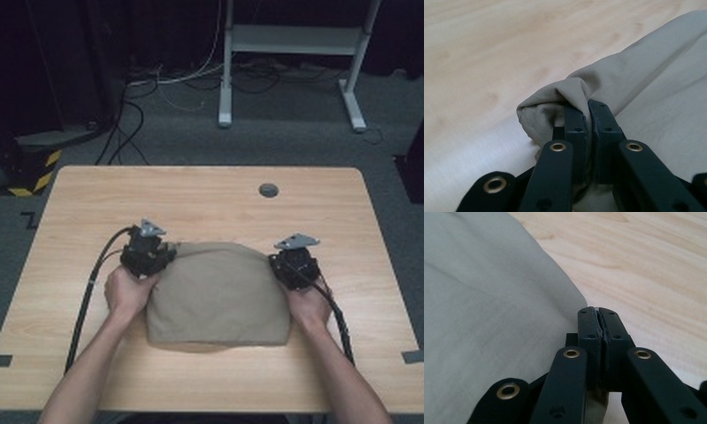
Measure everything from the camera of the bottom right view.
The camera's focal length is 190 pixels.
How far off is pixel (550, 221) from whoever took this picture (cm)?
18.2 centimetres.
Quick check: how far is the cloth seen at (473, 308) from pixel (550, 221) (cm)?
11.6 centimetres.
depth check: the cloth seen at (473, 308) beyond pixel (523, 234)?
No.
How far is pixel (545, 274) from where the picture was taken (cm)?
12.4 centimetres.
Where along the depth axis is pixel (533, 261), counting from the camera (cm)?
13.0 centimetres.
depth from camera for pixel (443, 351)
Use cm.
10.0 centimetres.
